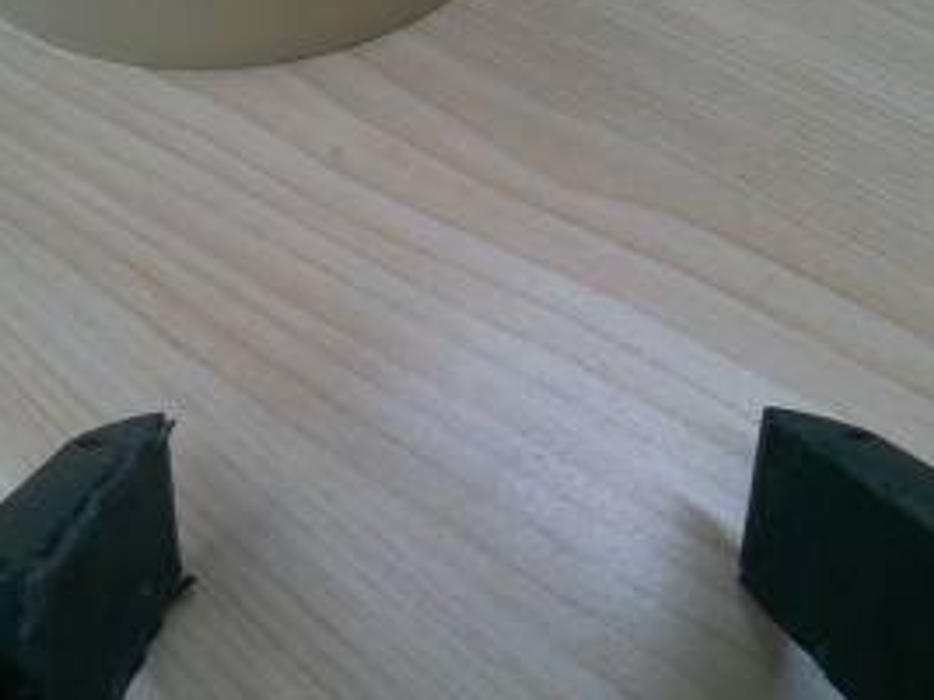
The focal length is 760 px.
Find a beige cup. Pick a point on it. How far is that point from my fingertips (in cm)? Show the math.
Where the fingertips would meet: pixel (454, 443), depth ≈ 11.2 cm
Beige cup: pixel (141, 22), depth ≈ 14.7 cm
Ahead = object depth - fingertip depth = 14.7 - 11.2 = 3.5 cm
Right of the fingertips ≈ -5.8 cm
Down from the fingertips ≈ -7.9 cm
Total distance = sqrt(ahead^2 + right^2 + down^2) = sqrt(3.5^2 + (-5.8)^2 + (-7.9)^2) = 10.4 cm
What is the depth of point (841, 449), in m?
0.077
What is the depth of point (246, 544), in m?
0.106
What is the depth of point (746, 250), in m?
0.131
